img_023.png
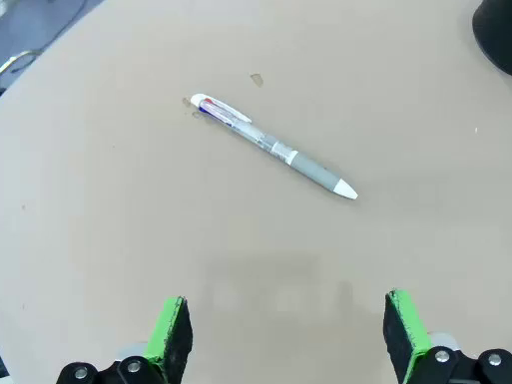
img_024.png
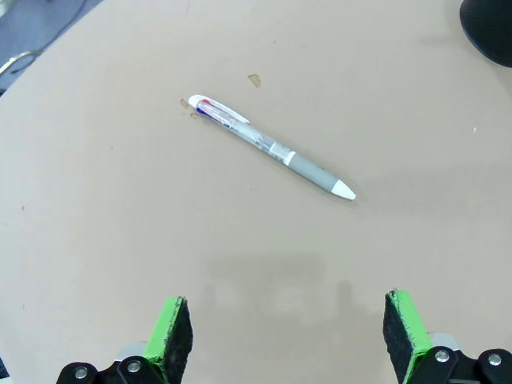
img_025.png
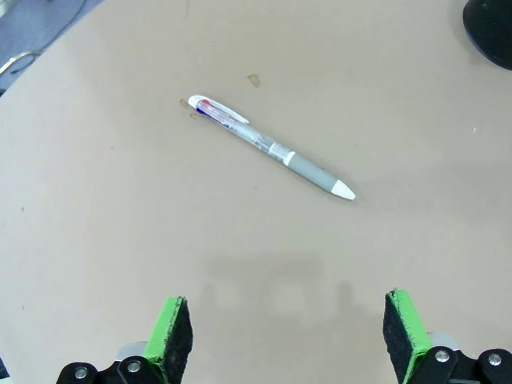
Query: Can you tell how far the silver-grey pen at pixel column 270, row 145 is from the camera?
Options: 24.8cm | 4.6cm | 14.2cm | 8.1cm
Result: 24.8cm
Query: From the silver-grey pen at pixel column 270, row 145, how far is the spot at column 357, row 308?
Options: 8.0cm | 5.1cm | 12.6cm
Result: 12.6cm
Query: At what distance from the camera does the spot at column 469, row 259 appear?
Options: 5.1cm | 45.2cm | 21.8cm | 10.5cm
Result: 21.8cm
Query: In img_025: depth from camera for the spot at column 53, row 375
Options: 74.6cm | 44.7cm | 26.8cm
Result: 26.8cm
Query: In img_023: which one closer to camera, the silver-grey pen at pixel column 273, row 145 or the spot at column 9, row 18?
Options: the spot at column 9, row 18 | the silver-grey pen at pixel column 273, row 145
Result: the silver-grey pen at pixel column 273, row 145
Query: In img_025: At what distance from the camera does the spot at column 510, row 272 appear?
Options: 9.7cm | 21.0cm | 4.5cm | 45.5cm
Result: 21.0cm
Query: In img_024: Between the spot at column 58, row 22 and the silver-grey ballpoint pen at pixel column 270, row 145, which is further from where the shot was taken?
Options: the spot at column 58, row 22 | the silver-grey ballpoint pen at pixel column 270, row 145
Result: the spot at column 58, row 22
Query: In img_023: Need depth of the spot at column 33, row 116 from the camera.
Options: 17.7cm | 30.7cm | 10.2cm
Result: 30.7cm
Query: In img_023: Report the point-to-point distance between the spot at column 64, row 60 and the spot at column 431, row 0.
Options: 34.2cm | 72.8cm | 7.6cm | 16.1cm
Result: 34.2cm
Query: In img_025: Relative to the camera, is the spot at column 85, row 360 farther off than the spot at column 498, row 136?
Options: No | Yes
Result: Yes
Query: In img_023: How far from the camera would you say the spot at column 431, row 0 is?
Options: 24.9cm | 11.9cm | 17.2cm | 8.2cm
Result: 24.9cm
